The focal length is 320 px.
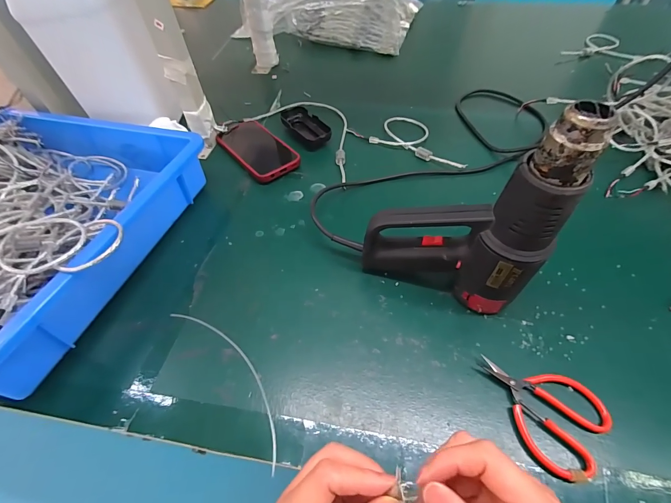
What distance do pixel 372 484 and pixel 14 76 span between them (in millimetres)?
758

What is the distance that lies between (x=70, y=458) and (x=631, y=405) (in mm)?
1957

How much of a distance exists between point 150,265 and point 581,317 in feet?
1.72

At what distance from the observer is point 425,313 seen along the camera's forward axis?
0.38 m

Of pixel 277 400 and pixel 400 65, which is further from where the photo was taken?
pixel 400 65

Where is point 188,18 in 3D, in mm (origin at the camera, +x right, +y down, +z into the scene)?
(-455, -719, 1003)

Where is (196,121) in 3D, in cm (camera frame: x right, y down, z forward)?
(-23.0, -21.5, 53.8)

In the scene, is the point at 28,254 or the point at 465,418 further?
the point at 28,254

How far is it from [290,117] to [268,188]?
6.91 inches

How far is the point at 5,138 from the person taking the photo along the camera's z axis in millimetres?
494

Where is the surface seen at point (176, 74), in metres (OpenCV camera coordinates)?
(-0.234, -0.260, 0.478)

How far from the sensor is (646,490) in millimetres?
273

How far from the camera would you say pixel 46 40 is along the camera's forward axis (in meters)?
0.46

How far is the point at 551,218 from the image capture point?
10.26 inches

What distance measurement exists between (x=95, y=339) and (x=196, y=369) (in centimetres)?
12.5

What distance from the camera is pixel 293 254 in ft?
1.43

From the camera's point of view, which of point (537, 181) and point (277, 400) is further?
point (277, 400)

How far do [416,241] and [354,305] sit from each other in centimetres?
10.4

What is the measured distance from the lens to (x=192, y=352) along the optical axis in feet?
1.17

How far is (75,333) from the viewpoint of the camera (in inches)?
13.46

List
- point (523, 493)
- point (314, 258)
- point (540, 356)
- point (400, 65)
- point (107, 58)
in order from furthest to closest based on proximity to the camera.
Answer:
point (400, 65) → point (107, 58) → point (314, 258) → point (540, 356) → point (523, 493)

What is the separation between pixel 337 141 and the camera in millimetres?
585

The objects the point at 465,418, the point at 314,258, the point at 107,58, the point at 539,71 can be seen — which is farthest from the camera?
the point at 539,71
